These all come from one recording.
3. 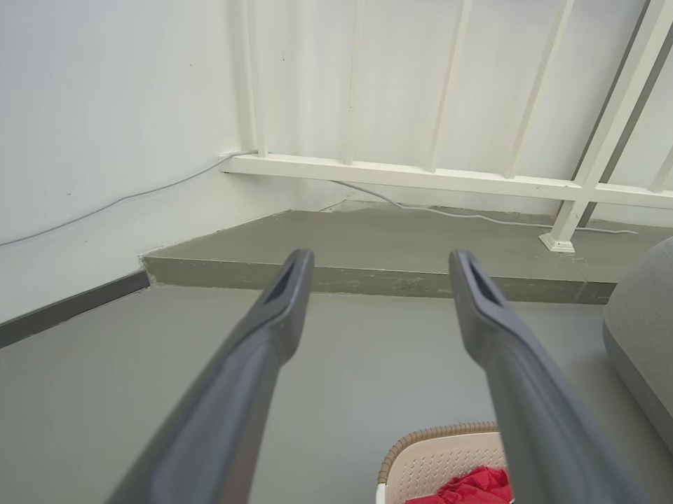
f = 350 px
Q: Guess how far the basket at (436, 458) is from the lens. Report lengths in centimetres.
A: 41.8 centimeters
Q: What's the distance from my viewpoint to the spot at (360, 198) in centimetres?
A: 101.4 centimeters
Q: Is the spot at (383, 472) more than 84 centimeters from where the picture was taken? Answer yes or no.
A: No
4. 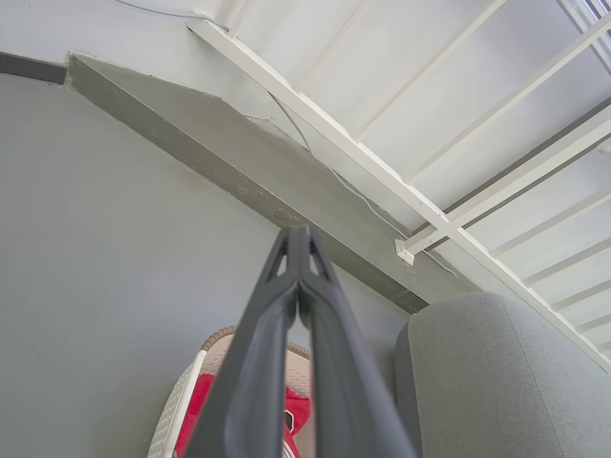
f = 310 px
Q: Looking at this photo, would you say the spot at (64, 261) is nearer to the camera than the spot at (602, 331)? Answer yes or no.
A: Yes
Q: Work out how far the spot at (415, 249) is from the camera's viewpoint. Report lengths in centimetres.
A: 100.0 centimeters
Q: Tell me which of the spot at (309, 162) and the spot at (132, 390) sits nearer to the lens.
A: The spot at (132, 390)
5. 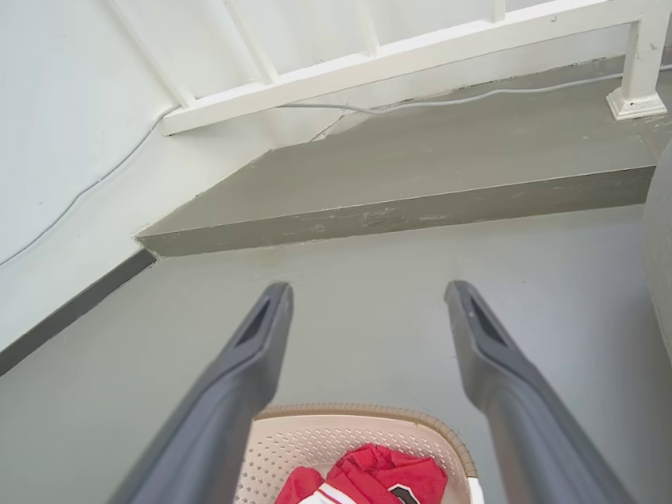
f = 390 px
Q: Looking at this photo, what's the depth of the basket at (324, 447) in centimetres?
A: 43.0 centimeters
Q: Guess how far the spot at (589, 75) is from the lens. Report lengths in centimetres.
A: 68.5 centimeters
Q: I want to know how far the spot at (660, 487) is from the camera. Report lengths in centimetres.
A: 34.5 centimeters
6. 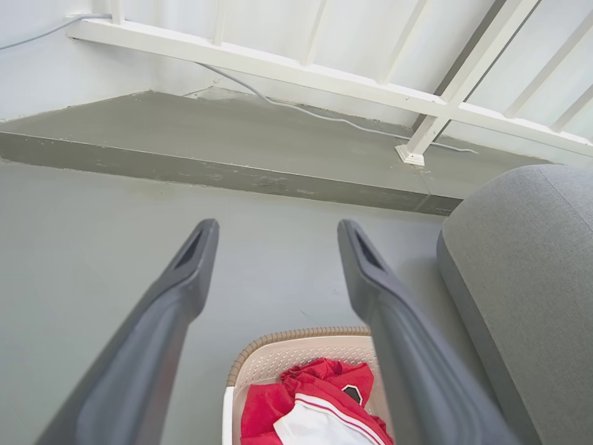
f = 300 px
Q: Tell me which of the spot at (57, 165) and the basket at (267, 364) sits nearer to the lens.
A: The basket at (267, 364)
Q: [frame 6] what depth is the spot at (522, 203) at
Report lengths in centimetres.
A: 52.2 centimeters
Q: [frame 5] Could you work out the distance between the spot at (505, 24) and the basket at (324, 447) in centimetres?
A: 61.1 centimeters
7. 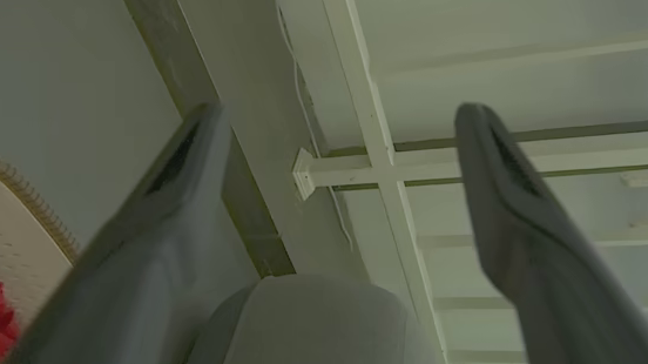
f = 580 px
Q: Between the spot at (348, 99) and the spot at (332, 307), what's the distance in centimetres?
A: 50.7 centimeters
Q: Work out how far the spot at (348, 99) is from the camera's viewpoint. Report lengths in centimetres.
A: 114.4 centimeters
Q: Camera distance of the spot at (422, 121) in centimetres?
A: 114.5 centimeters
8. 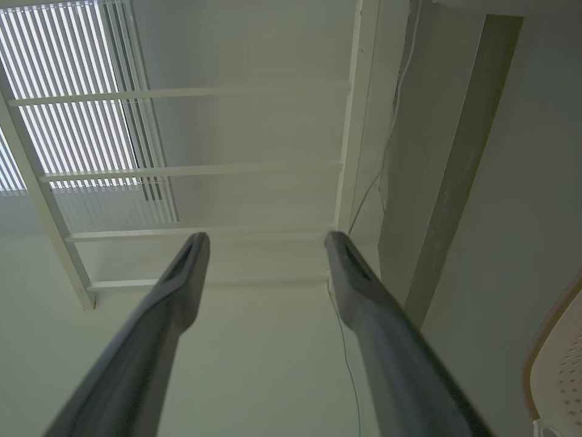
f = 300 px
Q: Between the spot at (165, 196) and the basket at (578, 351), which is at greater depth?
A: The spot at (165, 196)
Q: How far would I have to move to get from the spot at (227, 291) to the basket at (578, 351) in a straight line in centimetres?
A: 84.3 centimeters
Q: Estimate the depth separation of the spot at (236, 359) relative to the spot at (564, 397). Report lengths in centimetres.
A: 55.5 centimeters
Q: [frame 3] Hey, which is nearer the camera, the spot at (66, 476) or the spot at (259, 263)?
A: The spot at (66, 476)
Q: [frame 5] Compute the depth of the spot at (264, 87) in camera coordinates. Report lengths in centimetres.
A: 71.0 centimeters
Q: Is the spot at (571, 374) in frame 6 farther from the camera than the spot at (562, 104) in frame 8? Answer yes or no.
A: No
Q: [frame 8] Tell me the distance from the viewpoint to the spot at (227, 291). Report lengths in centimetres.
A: 99.7 centimeters
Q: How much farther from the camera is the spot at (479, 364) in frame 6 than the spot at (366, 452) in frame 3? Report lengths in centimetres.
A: 7.9 centimeters
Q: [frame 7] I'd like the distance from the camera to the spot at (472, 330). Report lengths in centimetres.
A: 130.0 centimeters
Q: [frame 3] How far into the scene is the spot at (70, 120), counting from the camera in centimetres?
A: 55.2 centimeters
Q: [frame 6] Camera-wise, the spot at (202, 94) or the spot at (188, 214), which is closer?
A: The spot at (188, 214)
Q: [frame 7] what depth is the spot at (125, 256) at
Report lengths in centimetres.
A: 7.9 centimeters
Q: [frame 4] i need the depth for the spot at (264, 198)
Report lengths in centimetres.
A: 76.5 centimeters
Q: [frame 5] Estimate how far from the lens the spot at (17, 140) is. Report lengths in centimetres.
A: 71.0 centimeters
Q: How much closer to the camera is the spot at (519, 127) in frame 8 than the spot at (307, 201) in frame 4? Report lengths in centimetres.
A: 27.4 centimeters
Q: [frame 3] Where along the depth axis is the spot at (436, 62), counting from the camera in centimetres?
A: 83.7 centimeters
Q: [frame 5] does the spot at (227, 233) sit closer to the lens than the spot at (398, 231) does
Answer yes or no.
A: No
